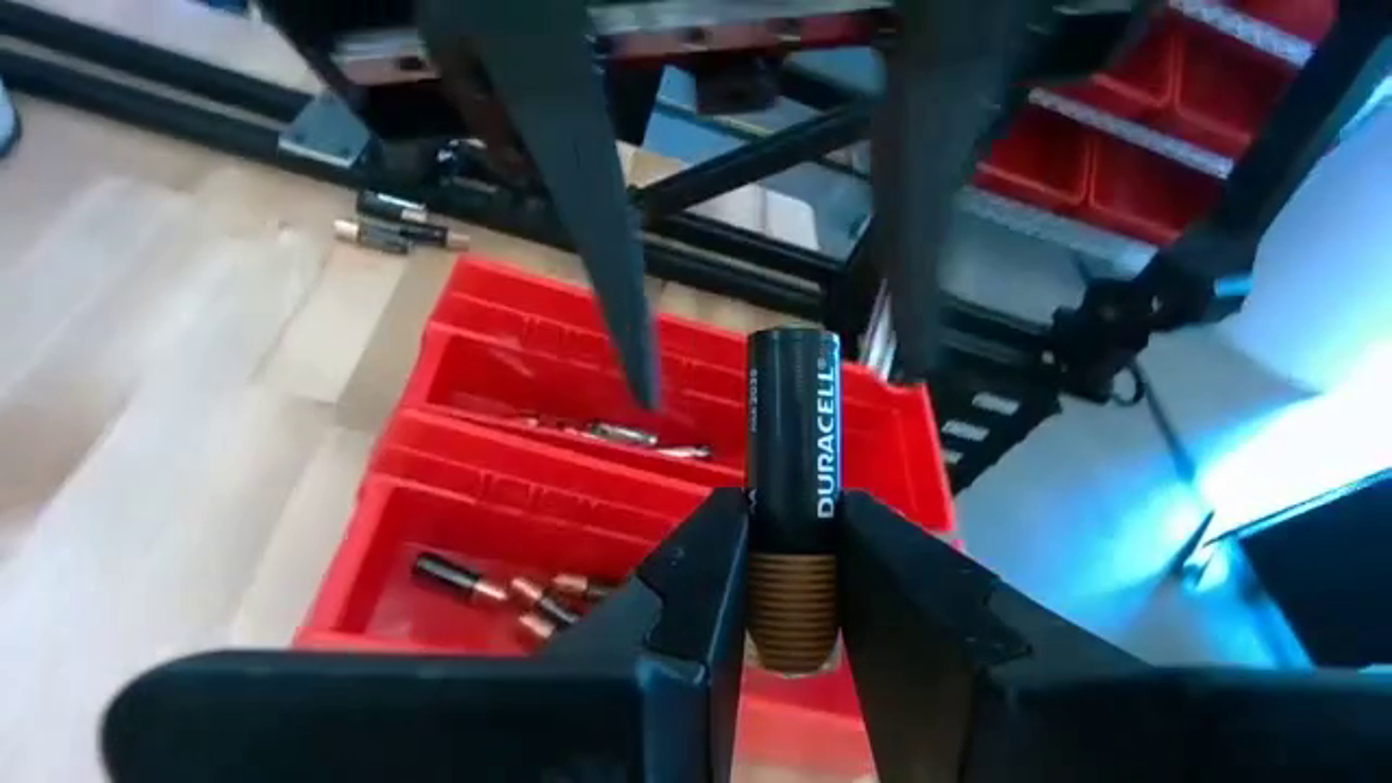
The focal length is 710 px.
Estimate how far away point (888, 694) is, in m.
0.075
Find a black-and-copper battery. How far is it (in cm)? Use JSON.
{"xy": [794, 355], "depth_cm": 10.2}
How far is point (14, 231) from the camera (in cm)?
40.4
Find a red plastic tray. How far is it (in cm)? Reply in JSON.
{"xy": [1032, 170], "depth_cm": 214.2}
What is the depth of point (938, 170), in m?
0.129
